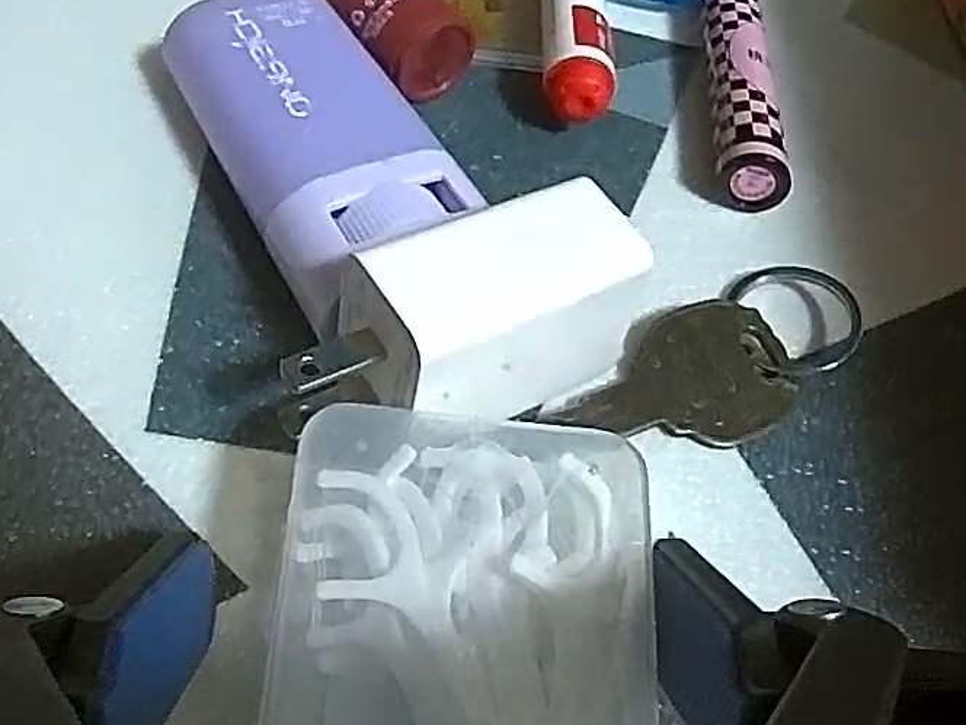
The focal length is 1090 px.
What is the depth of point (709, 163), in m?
0.250
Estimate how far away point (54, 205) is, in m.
0.214
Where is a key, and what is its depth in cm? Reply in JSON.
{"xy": [704, 377], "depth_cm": 20.6}
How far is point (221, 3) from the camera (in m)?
0.226
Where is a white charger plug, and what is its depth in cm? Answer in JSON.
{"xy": [495, 312], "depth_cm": 16.9}
